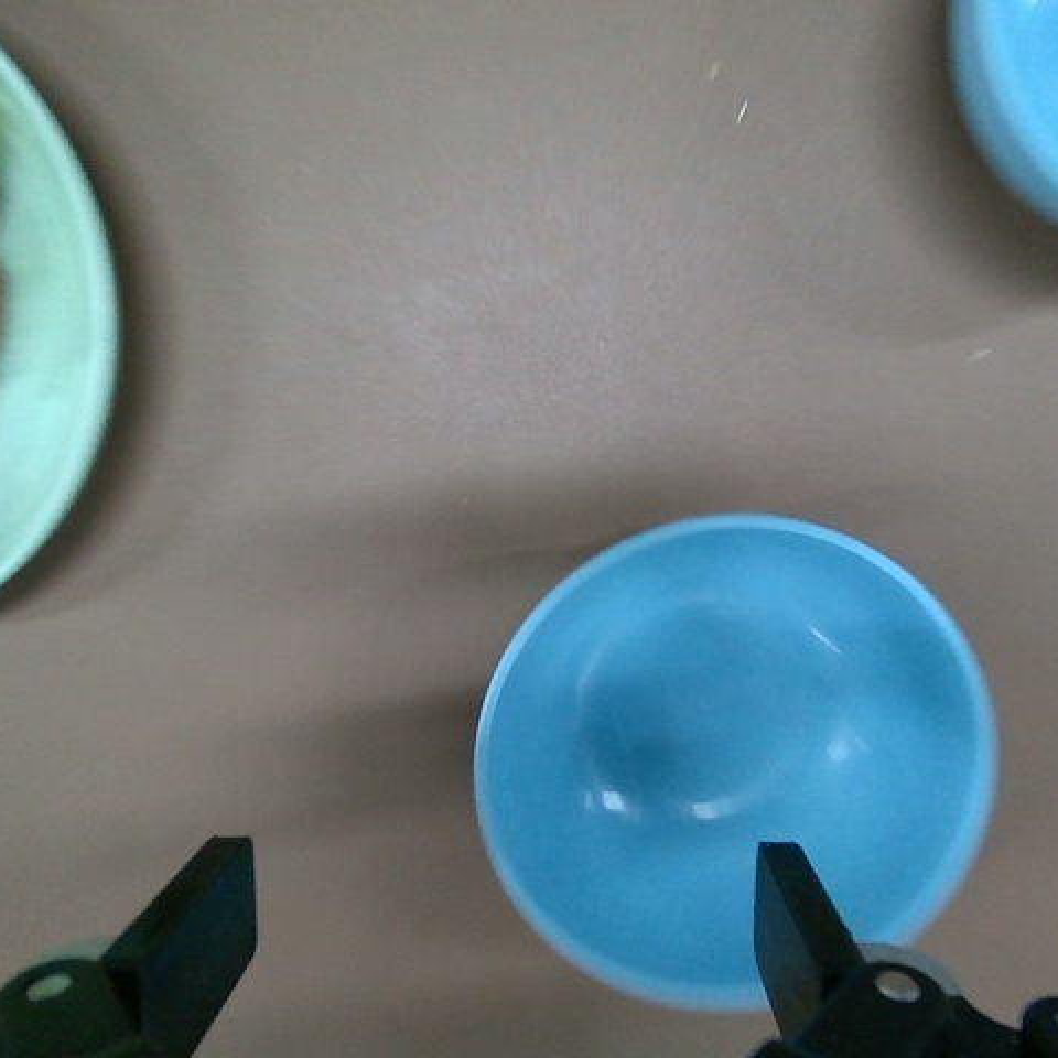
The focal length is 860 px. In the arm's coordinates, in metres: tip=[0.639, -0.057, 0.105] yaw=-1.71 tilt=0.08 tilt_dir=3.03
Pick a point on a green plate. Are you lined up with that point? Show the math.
Green plate: at (58, 340)
Going straight down, the gripper lands at: (524, 714)
Error right in the image ~ -0.135 m
Error up in the image ~ 0.107 m
Image right, in the arm's axes = (cos(yaw), sin(yaw)) = (cos(-1.71), sin(-1.71)) = (-0.139, -0.990)
Image up, in the arm's axes = (-sin(yaw), cos(yaw)) = (0.990, -0.139)
Move = error right * image right + error up * image up = -0.135 * (-0.139, -0.990) + 0.107 * (0.990, -0.139) = (0.125, 0.119) m
New position = tip + move = (0.639, -0.057) + (0.125, 0.119) = (0.764, 0.062) m
Distance to move = sqrt(0.125**2 + 0.119**2) = 0.173 m
Lined up (within 0.02 m)? 0.173 >= 0.02, so no
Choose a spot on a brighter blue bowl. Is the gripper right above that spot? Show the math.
Brighter blue bowl: at (739, 682)
Going straight down, the gripper lands at: (524, 714)
Error right in the image ~ 0.064 m
Error up in the image ~ 0.001 m
Image right, in the arm's axes = (cos(yaw), sin(yaw)) = (cos(-1.71), sin(-1.71)) = (-0.139, -0.990)
Image up, in the arm's axes = (-sin(yaw), cos(yaw)) = (0.990, -0.139)
Move = error right * image right + error up * image up = 0.064 * (-0.139, -0.990) + 0.001 * (0.990, -0.139) = (-0.008, -0.063) m
New position = tip + move = (0.639, -0.057) + (-0.008, -0.063) = (0.631, -0.120) m
Distance to move = sqrt((-0.008)**2 + (-0.063)**2) = 0.064 m
Lined up (within 0.02 m)? 0.064 >= 0.02, so no
